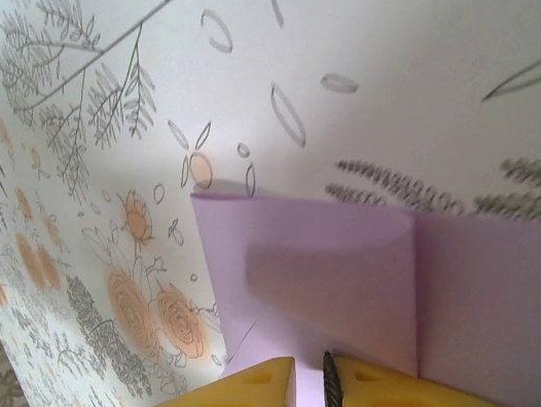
the creased lilac paper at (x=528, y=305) side relative to gripper (left/right): Right
